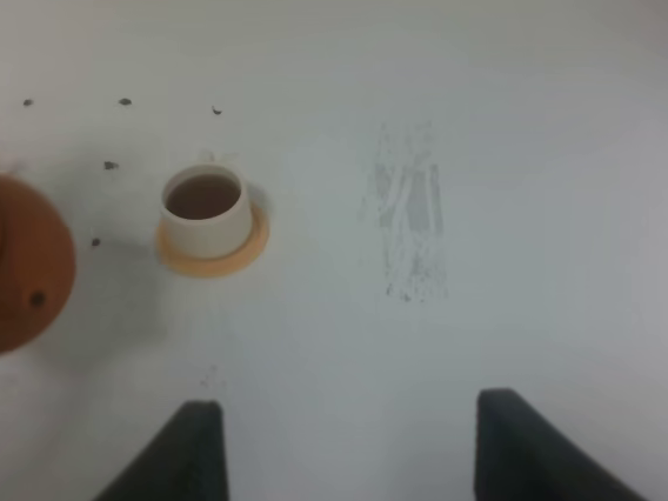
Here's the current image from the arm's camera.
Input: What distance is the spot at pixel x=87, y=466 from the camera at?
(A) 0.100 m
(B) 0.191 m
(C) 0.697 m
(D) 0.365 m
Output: D
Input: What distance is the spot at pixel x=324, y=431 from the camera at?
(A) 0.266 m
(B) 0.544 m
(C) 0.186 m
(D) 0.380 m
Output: D
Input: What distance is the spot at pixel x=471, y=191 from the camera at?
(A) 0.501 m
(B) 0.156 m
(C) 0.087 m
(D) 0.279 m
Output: A
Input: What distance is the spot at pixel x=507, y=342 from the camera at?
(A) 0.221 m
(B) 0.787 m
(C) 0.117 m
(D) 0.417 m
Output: D
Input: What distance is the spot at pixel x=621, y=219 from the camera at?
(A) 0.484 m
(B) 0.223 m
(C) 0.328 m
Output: A
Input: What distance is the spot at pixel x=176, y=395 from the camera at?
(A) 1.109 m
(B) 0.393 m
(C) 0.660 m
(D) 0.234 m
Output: B
